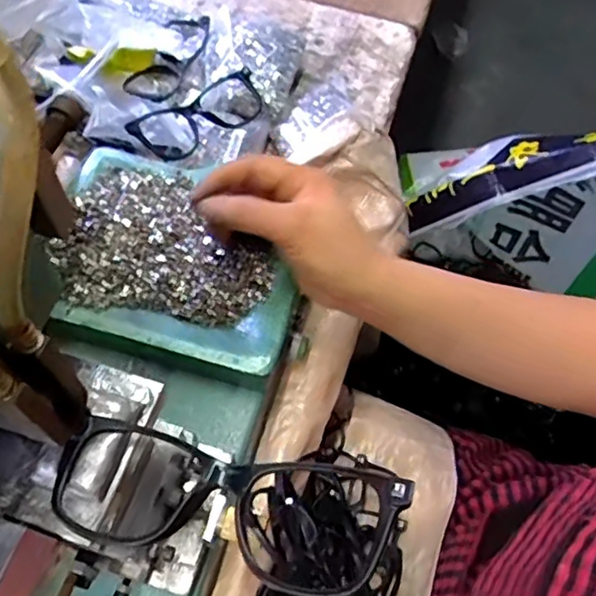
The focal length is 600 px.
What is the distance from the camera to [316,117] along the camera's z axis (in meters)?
0.586

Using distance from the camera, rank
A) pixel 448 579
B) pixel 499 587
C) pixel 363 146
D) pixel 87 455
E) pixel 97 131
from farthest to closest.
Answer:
pixel 363 146
pixel 97 131
pixel 448 579
pixel 499 587
pixel 87 455

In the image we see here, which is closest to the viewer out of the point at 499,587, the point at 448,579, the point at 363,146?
the point at 499,587

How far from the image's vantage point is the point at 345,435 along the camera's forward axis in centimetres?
56.0

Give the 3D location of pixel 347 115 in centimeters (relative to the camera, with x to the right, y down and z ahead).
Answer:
(4.6, -17.0, 55.7)

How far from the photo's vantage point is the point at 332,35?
74.3 cm

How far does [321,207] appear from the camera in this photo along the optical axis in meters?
0.364

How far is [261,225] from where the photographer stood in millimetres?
363

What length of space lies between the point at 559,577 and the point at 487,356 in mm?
149

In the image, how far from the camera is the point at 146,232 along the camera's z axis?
43.4 centimetres

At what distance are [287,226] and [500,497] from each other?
317 mm

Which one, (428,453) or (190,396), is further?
(428,453)

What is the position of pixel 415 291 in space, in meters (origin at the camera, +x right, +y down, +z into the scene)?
(0.076, -0.004, 0.383)

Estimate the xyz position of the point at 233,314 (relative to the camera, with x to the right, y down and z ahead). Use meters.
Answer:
(-0.045, 0.012, 0.419)

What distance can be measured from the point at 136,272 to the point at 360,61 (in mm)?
432

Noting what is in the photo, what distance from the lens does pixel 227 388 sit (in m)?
0.411

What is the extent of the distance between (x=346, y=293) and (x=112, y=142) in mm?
279

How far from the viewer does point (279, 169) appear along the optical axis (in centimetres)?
37.9

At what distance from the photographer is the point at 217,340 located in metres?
0.404

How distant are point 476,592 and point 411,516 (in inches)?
6.64

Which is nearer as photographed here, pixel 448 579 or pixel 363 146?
pixel 448 579

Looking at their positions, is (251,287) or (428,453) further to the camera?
(428,453)

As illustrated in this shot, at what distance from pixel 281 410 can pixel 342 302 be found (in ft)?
0.360
